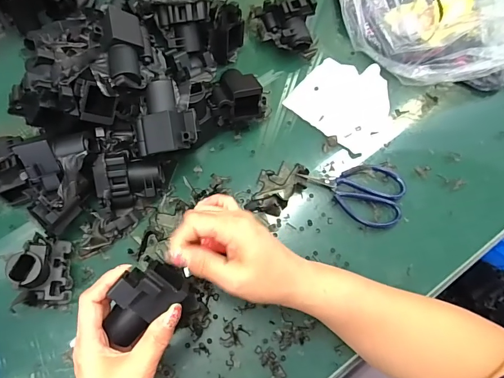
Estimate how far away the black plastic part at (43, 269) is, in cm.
34.8
